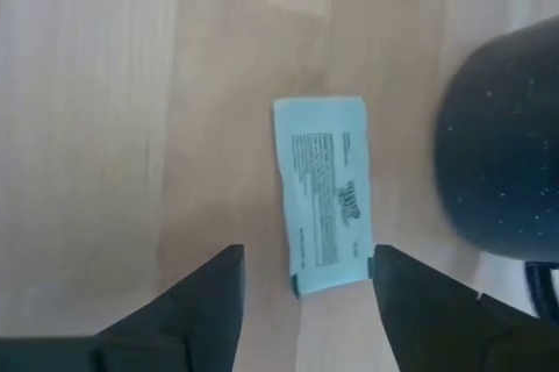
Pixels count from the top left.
After giving the photo a quarter turn to the left, is the gripper below or above the black mug?
below
If a plate must go to the right of both the pale green paper sachet at <325, 205> and the black mug in the image, which one must it go beside, the black mug or the pale green paper sachet at <325, 205>?
the black mug
